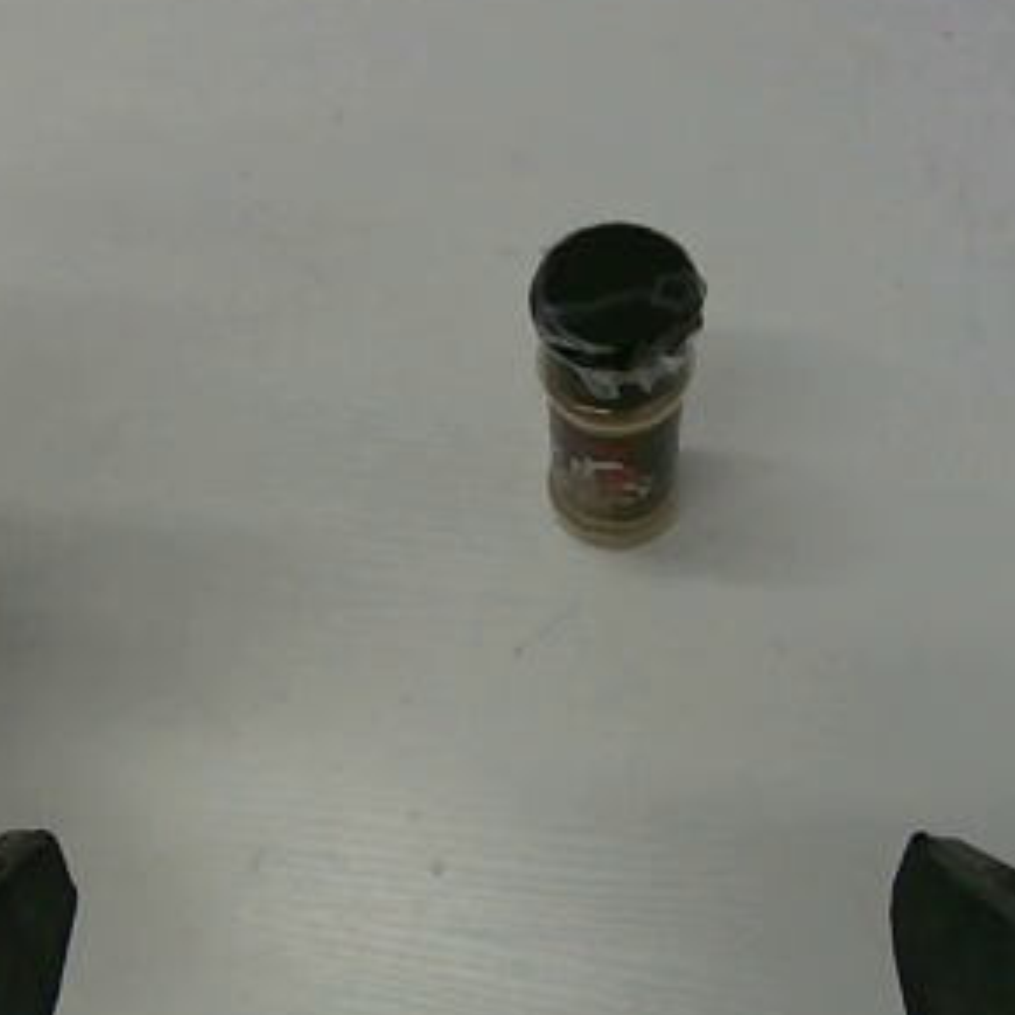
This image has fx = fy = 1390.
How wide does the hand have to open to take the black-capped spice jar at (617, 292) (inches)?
Approximately 1.5 in.

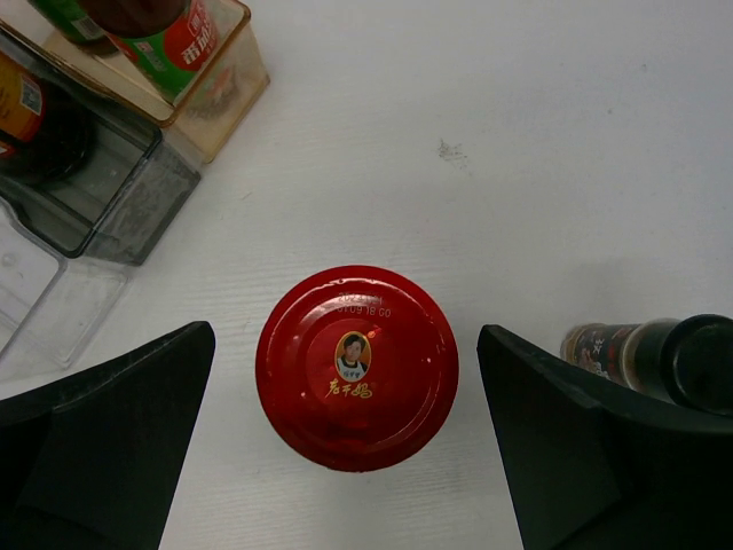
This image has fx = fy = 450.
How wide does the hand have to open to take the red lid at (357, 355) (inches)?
Approximately 2.5 in.

